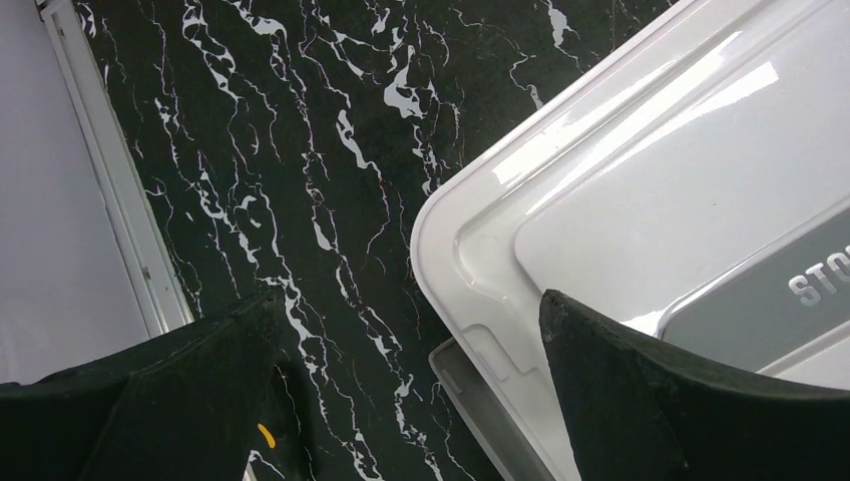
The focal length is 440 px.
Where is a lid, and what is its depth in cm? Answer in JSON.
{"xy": [654, 202], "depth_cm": 15.9}
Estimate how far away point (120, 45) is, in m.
0.408
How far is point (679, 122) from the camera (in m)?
0.158
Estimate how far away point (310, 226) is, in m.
0.362
